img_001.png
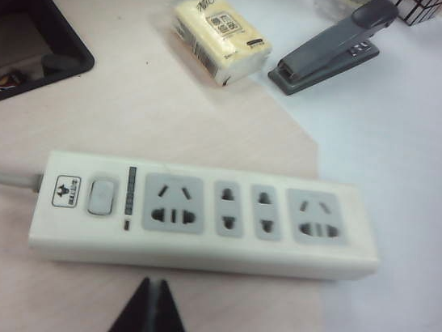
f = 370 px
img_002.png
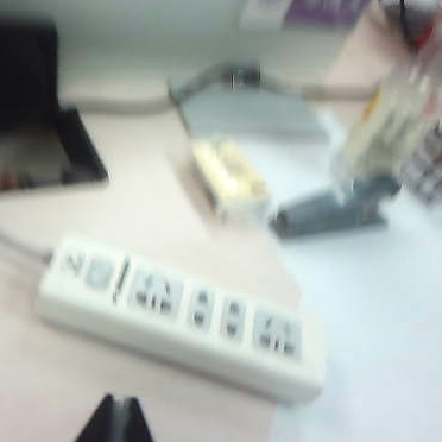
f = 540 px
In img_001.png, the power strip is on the left.
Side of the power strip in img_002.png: left.
